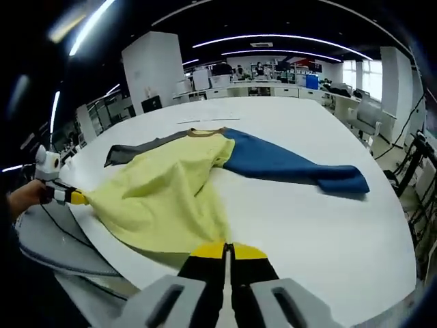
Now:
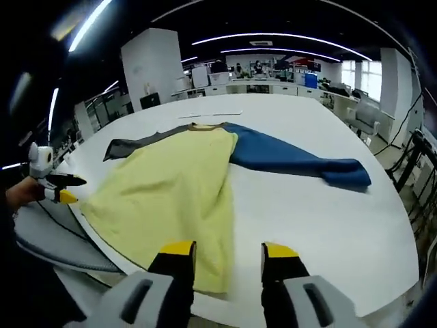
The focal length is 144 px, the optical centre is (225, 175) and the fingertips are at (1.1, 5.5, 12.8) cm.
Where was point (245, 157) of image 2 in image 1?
[242, 164]
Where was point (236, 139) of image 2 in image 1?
[233, 145]
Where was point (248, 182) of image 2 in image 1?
[243, 189]
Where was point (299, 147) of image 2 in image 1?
[296, 154]
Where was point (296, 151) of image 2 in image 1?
[293, 157]
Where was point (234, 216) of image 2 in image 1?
[228, 222]
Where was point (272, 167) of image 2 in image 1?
[269, 174]
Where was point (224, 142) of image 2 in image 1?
[222, 148]
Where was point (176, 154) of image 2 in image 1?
[174, 161]
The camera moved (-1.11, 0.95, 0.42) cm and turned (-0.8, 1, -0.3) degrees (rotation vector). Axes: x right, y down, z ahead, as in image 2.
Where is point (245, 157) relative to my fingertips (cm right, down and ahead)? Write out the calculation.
Match in image 1: (242, 164)
Lens distortion: small
With the camera's turn undone = (242, 164) rotated by (0.8, -1, 0.3) degrees = (240, 162)
Disparity in x = 240 - 245 = -5 px, too small to triangulate
Estimated depth ~ 26.9 cm
Right of the camera = (x - centre x) * depth / focal length = (245 - 225) * 26.9 / 144 = 3.7 cm
Down from the camera = (y - centre y) * depth / focal length = (157 - 175) * 26.9 / 144 = -3.4 cm
From the fingertips = (right, down, depth) - fingertips = (3.7, -3.4, 26.9) - (1.1, 5.5, 12.8) = (2.6, -8.9, 14.1) cm
Is that point where the fingertips would close? no
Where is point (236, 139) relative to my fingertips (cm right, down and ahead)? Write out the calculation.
Match in image 1: (233, 145)
Lens distortion: small
With the camera's turn undone = (233, 145) rotated by (0.8, -1, 0.3) degrees = (231, 143)
Disparity in x = 231 - 236 = -5 px, too small to triangulate
Estimated depth ~ 31.6 cm
Right of the camera = (x - centre x) * depth / focal length = (236 - 225) * 31.6 / 144 = 2.4 cm
Down from the camera = (y - centre y) * depth / focal length = (139 - 175) * 31.6 / 144 = -7.9 cm
From the fingertips = (right, down, depth) - fingertips = (2.4, -7.9, 31.6) - (1.1, 5.5, 12.8) = (1.3, -13.4, 18.8) cm
Is that point where the fingertips would close? no
